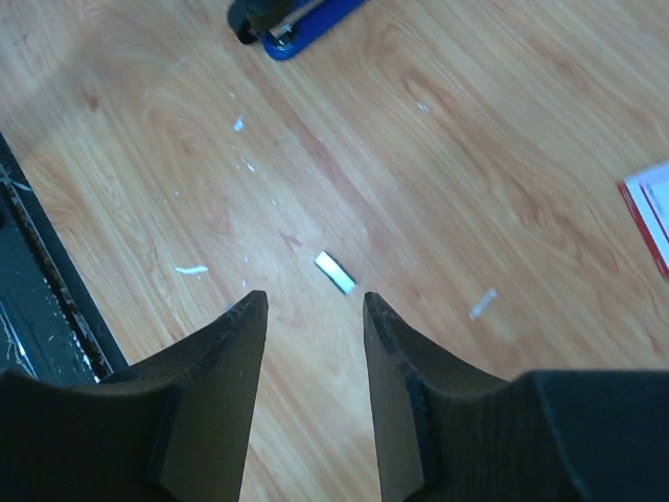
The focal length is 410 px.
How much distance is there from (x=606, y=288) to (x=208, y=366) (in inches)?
11.25

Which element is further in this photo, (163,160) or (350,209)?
(163,160)

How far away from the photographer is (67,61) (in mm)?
429

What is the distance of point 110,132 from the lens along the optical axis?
40.7cm

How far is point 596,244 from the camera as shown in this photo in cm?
27.7

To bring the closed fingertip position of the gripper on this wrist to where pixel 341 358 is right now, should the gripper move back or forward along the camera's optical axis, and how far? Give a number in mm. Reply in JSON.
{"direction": "forward", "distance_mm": 176}

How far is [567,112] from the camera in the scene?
285mm

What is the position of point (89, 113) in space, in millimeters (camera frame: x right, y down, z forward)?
(-250, -139, 416)

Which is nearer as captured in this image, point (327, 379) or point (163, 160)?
point (327, 379)

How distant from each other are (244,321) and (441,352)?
2.10 inches

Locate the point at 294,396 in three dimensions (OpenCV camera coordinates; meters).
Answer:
(-0.031, 0.123, 0.335)

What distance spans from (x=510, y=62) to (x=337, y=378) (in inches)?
10.81

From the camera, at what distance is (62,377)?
16.05 inches

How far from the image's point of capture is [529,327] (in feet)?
0.940

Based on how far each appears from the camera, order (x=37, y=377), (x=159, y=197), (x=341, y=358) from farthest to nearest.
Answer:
(x=37, y=377) > (x=159, y=197) > (x=341, y=358)

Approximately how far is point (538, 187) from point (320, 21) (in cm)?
21.6

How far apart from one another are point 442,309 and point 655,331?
13.6 cm

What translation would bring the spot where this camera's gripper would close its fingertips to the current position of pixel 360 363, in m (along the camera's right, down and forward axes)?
(0.029, 0.071, 0.172)

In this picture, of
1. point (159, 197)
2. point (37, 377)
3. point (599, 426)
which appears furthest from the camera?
point (37, 377)

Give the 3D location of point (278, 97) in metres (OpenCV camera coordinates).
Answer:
(-0.046, -0.131, 0.353)

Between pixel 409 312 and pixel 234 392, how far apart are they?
0.227m

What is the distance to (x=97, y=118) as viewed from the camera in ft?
1.352

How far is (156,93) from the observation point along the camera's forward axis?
0.392 m

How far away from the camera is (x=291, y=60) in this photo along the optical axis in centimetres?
35.1

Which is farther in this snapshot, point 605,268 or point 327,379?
point 327,379

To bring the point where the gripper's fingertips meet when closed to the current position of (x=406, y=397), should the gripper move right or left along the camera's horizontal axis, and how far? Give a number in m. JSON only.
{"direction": "right", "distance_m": 0.019}

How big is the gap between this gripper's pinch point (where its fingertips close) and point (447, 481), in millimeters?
96
